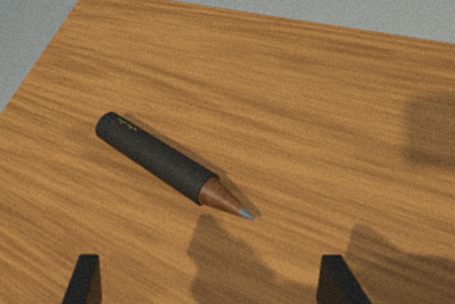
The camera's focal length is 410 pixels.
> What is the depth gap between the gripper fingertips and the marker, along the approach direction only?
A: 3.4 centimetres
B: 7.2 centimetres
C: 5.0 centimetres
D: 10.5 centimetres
B
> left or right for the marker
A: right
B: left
B
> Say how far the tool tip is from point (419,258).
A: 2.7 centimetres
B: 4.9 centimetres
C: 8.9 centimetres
C
